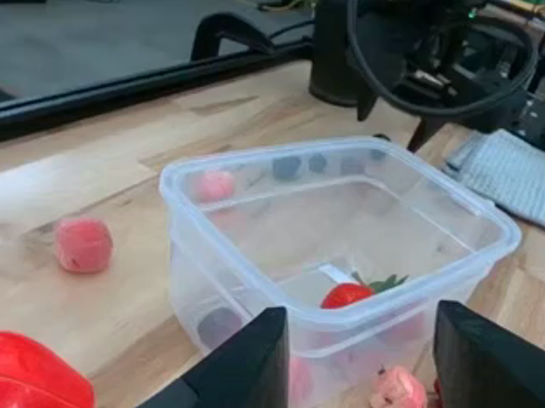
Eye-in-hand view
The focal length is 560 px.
The pink berry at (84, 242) lands on which side, left or right, if the image is flipped side-to-side?
Answer: right
If the camera focused exactly on the red pepper at (2, 391), would the pink berry be blurred because it lies behind the focus or in front of the focus?
Answer: behind the focus
If a depth image from this camera shows near things brighter, would the pink berry appear brighter than the red pepper at (2, 391)?
Answer: no
